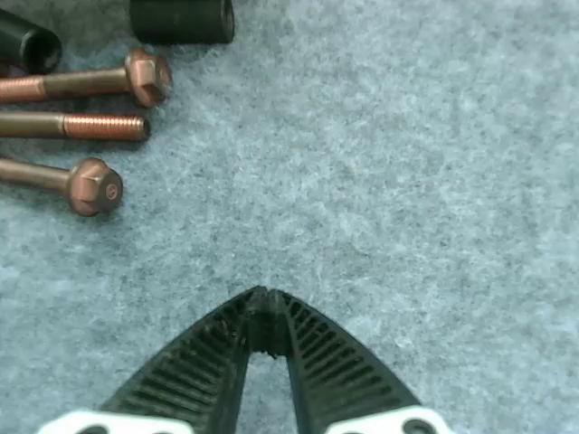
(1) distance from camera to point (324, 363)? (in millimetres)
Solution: 94 millimetres.
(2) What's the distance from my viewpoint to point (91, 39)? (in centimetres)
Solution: 16.1 centimetres.
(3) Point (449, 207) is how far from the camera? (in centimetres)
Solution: 14.1 centimetres.
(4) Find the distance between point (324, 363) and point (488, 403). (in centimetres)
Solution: 7.1 centimetres.
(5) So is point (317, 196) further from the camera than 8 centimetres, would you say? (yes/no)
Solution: Yes.
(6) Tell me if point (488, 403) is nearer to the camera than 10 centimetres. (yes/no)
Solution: No.
